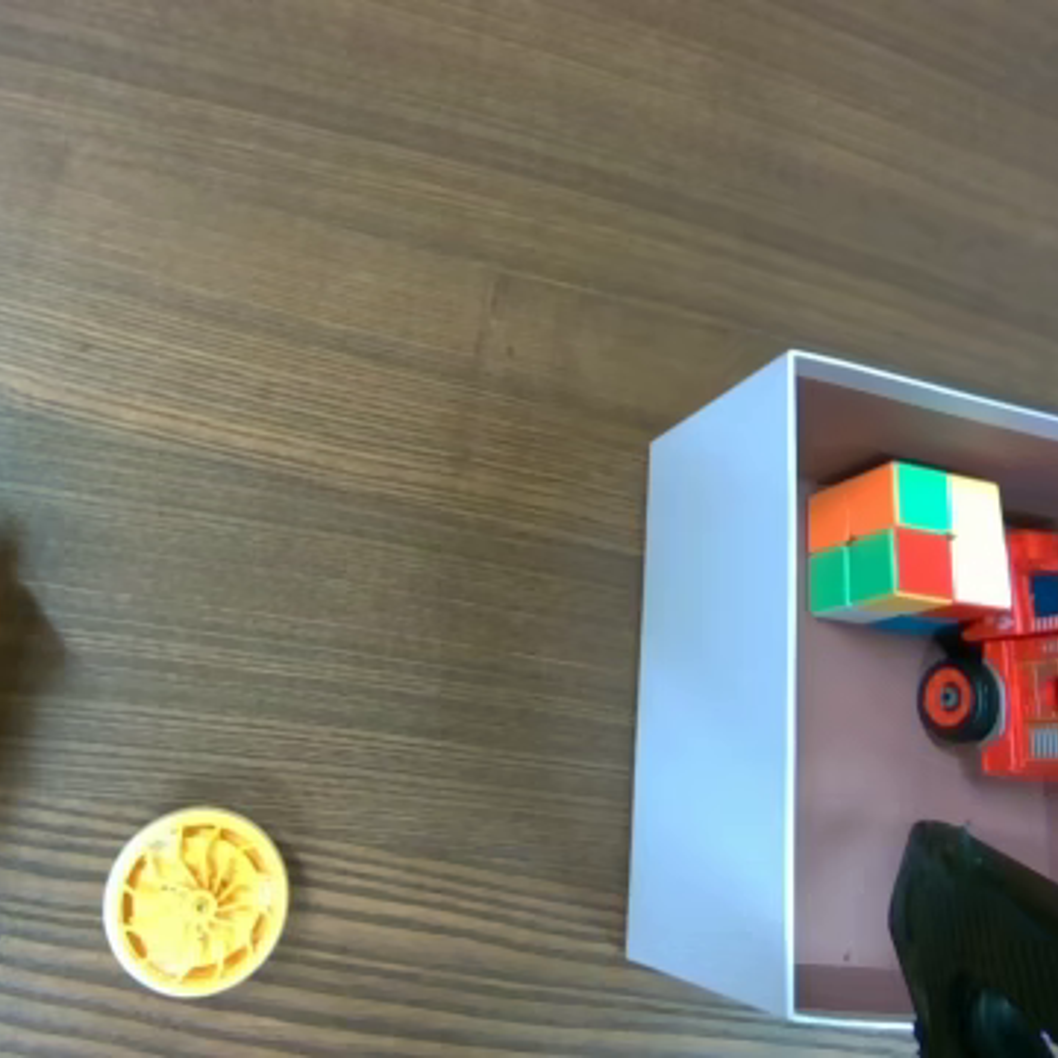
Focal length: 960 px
As for the red toy truck and the yellow disc at x=195, y=897, the farther away is the red toy truck.
The real width of the yellow disc at x=195, y=897 is roughly 5.1 cm.
